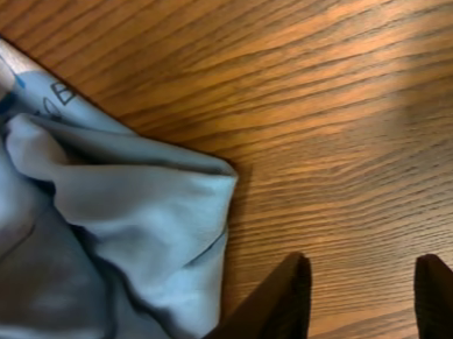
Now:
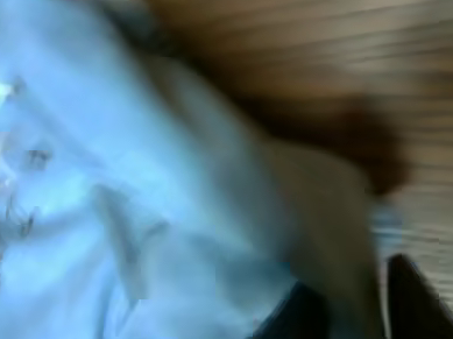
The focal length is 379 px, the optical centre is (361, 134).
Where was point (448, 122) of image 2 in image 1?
[272, 88]
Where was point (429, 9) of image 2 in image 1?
[227, 10]
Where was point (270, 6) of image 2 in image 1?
[127, 40]
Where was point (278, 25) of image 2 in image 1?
[137, 52]
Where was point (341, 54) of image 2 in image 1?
[184, 60]
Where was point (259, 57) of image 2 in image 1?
[134, 79]
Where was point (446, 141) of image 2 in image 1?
[276, 103]
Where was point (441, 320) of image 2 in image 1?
on the gripper
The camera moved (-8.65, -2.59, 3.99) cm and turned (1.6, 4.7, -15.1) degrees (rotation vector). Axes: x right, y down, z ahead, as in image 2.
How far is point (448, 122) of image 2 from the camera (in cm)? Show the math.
Same point in image 1: (272, 88)
Lens distortion: small
Corrected for the turn = (272, 88) rotated by (-1.6, -4.7, 15.1) degrees = (253, 72)
Parallax in x = 253 − 448 = -195 px
Pixels from centre = 253 − 361 = -108 px
Depth = (focal length × move right − pixels from centre × move ahead) ÷ parallax = (379 × (-8.65) − (-108) × 3.99) ÷ (-195) = (-3278.35 − (-430.92)) ÷ (-195) = -2847.43 ÷ (-195) = 14.6 cm
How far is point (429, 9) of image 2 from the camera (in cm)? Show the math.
Same point in image 1: (227, 10)
Lens distortion: small
Corrected for the turn = (227, 10) rotated by (-1.6, -4.7, 15.1) degrees = (230, -17)
Parallax in x = 230 − 429 = -199 px
Pixels from centre = 230 − 361 = -131 px
Depth = (focal length × move right − pixels from centre × move ahead) ÷ parallax = (379 × (-8.65) − (-131) × 3.99) ÷ (-199) = (-3278.35 − (-522.69)) ÷ (-199) = -2755.66 ÷ (-199) = 13.8 cm
